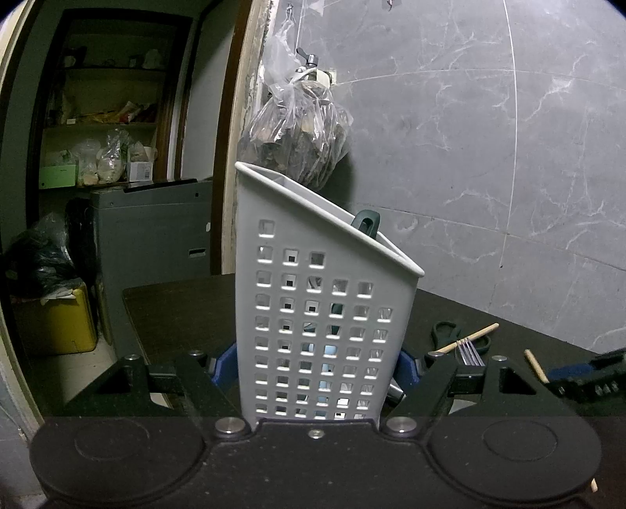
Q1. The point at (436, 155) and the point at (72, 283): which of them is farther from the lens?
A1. point at (72, 283)

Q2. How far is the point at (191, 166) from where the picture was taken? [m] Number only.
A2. 1.394

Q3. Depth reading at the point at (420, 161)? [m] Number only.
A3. 0.503

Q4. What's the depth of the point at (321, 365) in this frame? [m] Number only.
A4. 0.116

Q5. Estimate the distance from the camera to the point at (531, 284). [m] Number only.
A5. 0.383

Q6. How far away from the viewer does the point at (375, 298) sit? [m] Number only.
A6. 0.104

